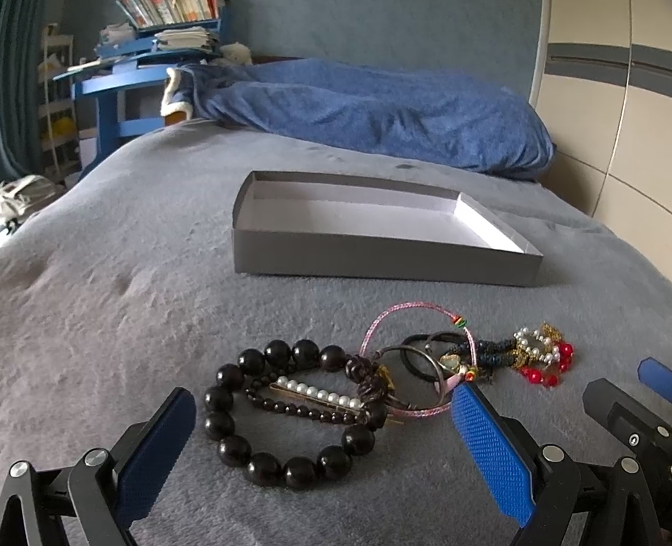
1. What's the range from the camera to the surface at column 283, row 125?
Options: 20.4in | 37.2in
37.2in
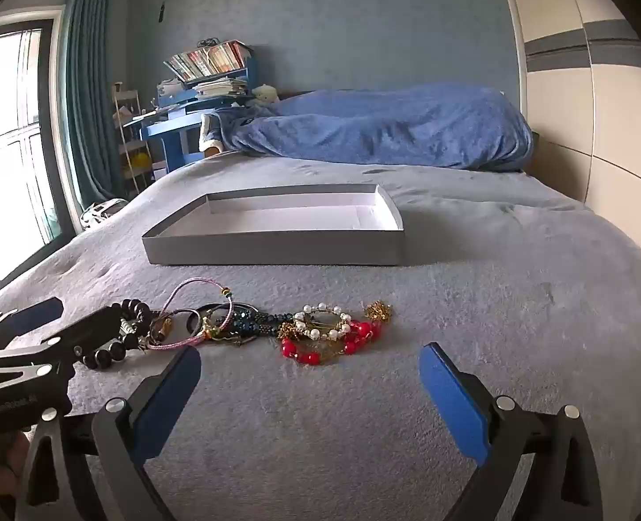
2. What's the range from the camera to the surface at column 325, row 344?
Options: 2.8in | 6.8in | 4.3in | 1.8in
6.8in
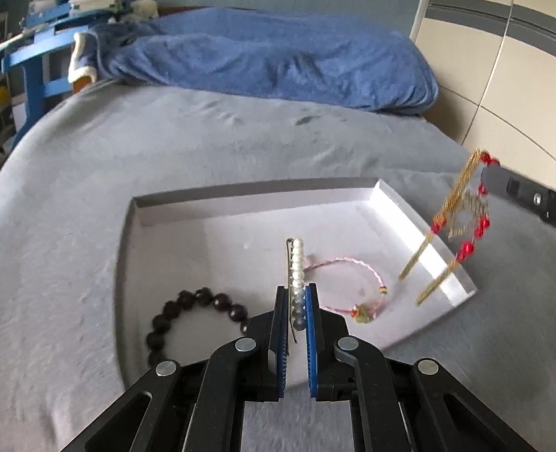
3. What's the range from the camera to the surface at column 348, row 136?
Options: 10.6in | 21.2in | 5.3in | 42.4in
21.2in
